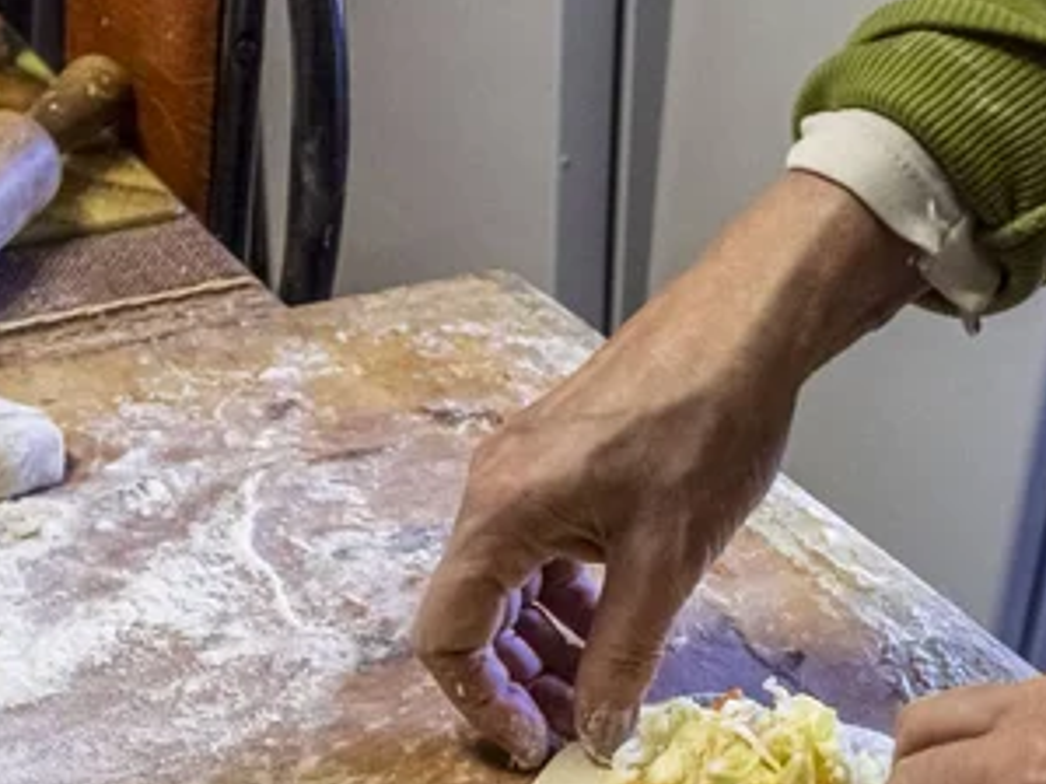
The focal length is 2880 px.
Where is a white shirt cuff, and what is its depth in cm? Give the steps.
Pixel: (904, 201)
Opposite edges: (816, 113), (995, 295)
Span in the image = √((995 - 816)² + (295 - 113)²) = 255 px
Actual span ≈ 6.9 cm
Depth = focal length · actual span / span in the image = 2880 · 6.9 / 255 = 77.9 cm
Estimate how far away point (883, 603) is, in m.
0.920
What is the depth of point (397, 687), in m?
0.876
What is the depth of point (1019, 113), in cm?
77.5
